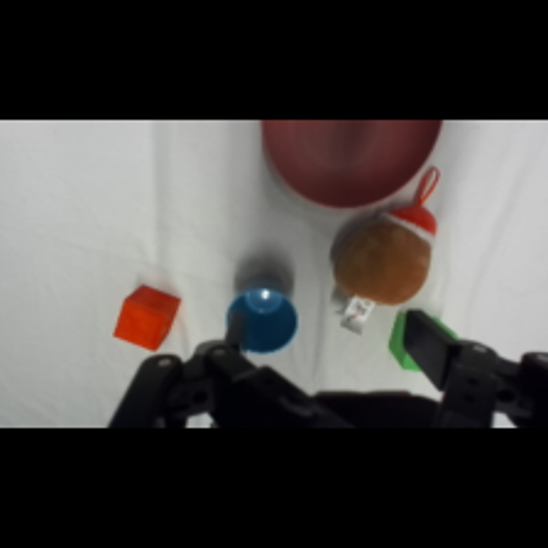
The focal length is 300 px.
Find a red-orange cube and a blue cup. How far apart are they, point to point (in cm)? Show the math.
Red-orange cube: at (148, 316), depth ≈ 36.1 cm
Blue cup: at (270, 319), depth ≈ 39.5 cm
Offset across the image ≈ 14.9 cm
Depth offset = 39.5 - 36.1 = 3.4 cm
Total distance = sqrt(offset across the image^2 + depth offset^2) = sqrt(14.9^2 + 3.4^2) = 15.3 cm
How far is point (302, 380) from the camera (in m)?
0.439
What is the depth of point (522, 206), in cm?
36.7
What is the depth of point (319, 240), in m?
0.382
